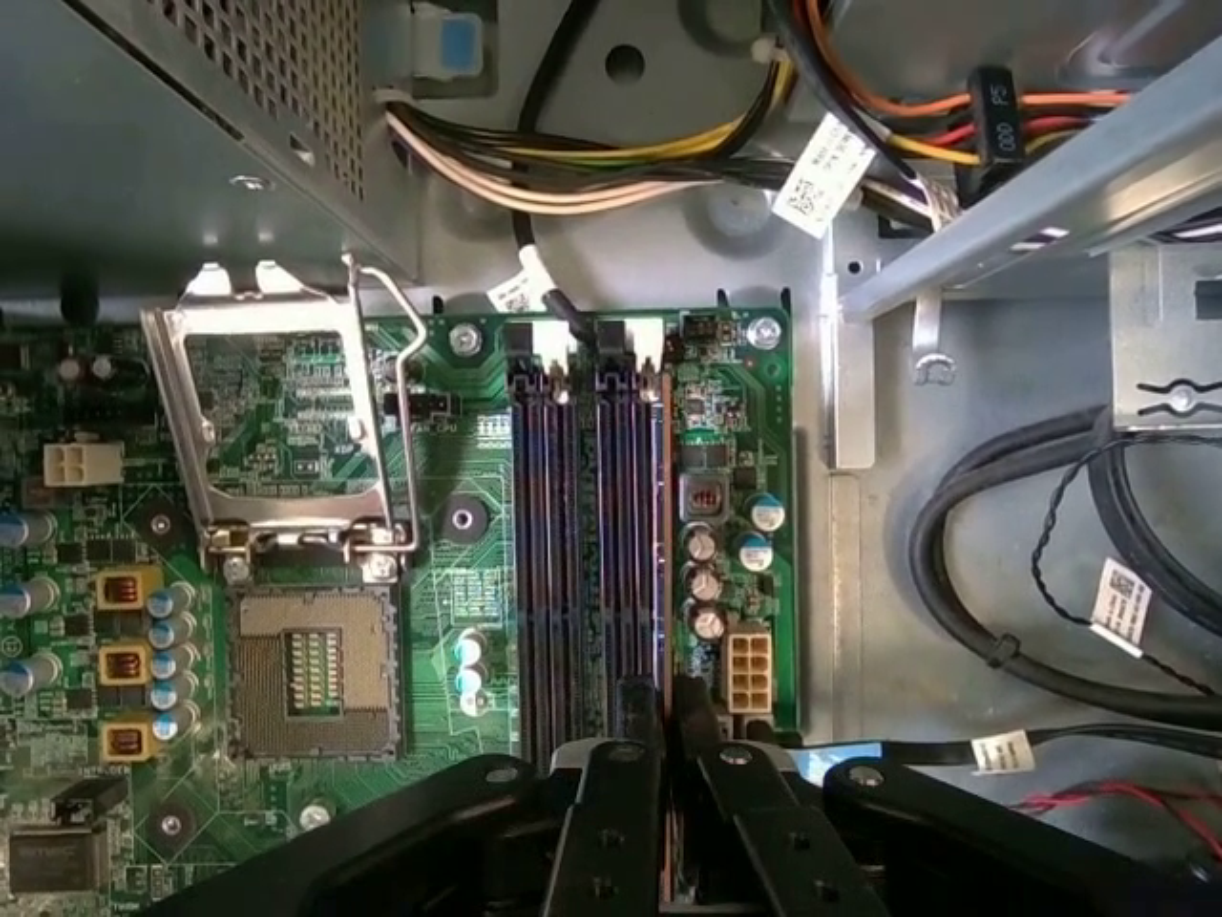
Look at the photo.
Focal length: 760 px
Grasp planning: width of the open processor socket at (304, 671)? roughly 1.6 inches
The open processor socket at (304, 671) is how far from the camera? roughly 7.3 inches
